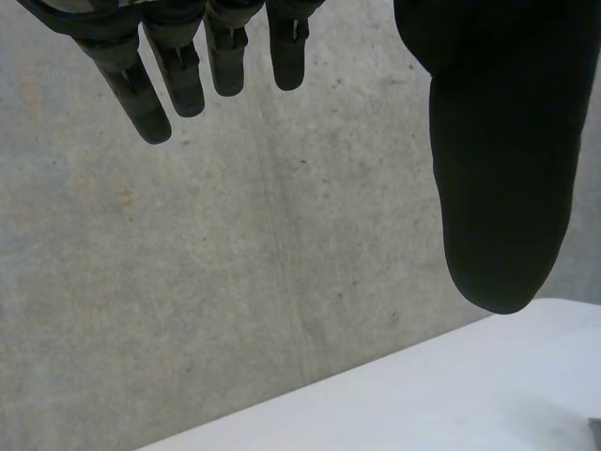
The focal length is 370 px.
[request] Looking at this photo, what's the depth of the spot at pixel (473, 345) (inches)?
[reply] 29.6 inches
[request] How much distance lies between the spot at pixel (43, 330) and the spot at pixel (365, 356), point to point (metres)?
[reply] 0.575 metres
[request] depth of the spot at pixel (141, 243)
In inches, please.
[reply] 24.2 inches
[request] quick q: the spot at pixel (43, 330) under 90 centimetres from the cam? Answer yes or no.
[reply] yes
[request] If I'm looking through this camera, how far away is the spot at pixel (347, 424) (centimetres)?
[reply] 57.9 centimetres
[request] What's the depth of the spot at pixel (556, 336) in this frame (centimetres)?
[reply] 70.9 centimetres
